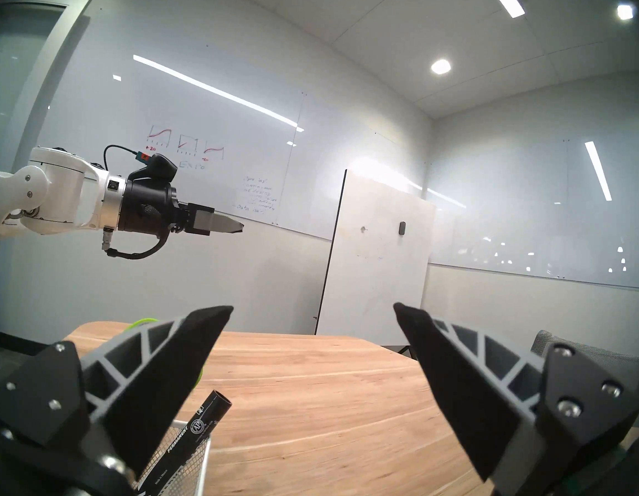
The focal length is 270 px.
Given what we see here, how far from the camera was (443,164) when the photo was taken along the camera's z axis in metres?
3.01

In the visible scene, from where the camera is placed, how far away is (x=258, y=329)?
2161mm

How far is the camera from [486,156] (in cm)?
258.0

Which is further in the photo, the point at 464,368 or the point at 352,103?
the point at 352,103

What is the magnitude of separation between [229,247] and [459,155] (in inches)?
102.55

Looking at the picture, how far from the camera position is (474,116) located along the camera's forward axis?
275.1 centimetres

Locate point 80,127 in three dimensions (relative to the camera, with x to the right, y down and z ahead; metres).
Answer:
(-1.534, -0.765, 1.401)

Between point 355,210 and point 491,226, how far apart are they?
1341 mm

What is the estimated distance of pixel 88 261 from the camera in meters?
1.50

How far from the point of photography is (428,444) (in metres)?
0.40

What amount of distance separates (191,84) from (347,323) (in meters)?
2.24

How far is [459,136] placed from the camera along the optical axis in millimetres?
2880

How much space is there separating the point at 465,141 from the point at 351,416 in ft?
10.42

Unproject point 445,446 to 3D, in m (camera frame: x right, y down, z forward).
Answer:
(0.209, 0.327, 0.397)

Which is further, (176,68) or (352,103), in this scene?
(352,103)

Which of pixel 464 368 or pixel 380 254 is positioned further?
pixel 380 254

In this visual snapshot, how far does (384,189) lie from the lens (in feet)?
7.87

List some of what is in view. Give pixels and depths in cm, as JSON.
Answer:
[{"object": "marker", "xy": [203, 423], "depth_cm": 19.5}]
